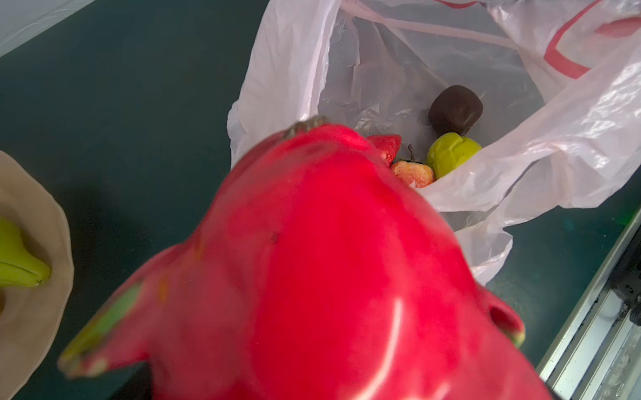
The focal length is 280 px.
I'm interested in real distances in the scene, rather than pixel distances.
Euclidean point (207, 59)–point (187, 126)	9.6 centimetres
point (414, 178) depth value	30.9 centimetres
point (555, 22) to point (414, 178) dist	18.8 centimetres
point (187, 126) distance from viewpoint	36.0 centimetres
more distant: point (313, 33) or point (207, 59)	point (207, 59)
